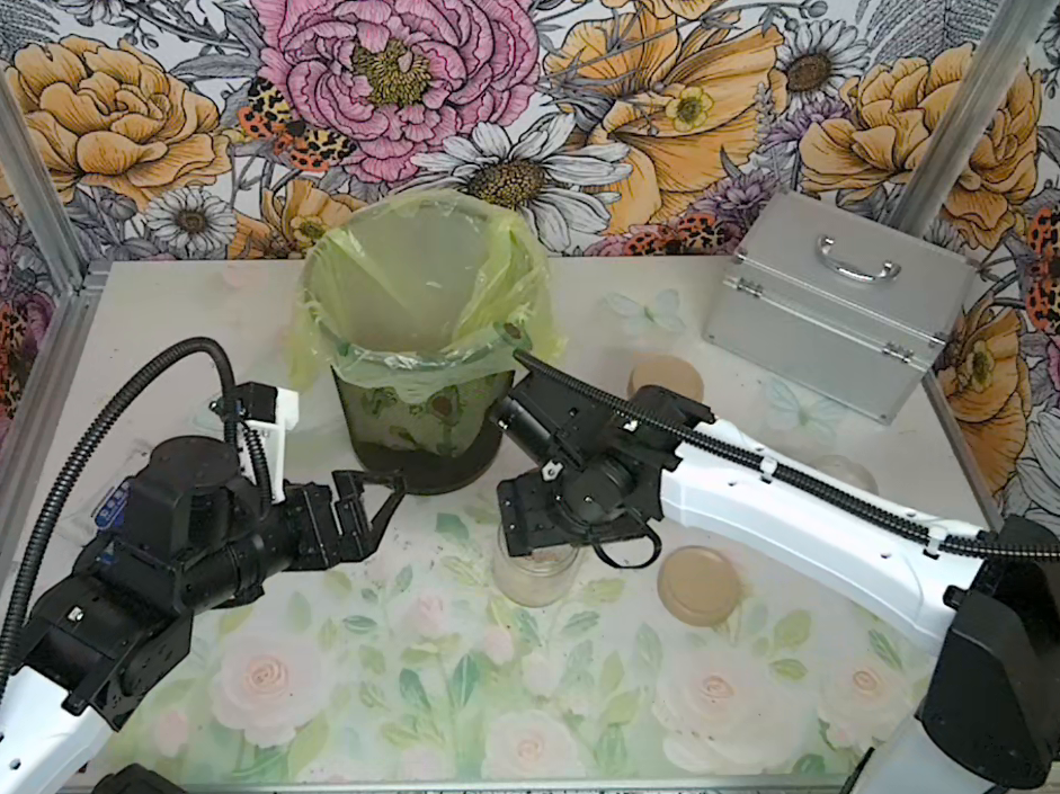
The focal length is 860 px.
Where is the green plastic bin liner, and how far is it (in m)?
(426, 296), 0.941 m
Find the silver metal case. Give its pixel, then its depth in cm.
(852, 308), 98.4 cm
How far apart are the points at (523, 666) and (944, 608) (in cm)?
49.5
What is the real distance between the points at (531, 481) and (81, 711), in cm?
39.7
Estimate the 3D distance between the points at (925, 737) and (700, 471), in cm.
19.3
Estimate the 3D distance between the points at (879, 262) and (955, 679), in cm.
67.2
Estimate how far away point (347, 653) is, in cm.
88.0
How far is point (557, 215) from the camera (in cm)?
122.1
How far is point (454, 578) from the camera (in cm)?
93.9
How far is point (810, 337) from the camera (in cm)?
101.6
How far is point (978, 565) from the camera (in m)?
0.460
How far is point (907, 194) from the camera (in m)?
1.183
